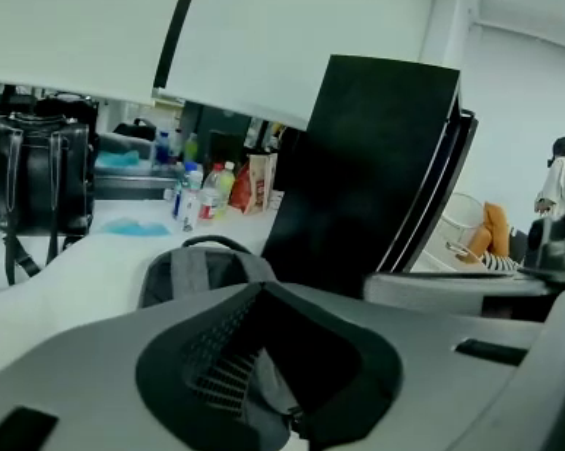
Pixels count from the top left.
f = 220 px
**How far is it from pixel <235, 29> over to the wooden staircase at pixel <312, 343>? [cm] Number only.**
not found

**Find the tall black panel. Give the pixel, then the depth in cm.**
<370, 158>, 49.3 centimeters

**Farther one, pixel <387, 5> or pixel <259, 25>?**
pixel <387, 5>

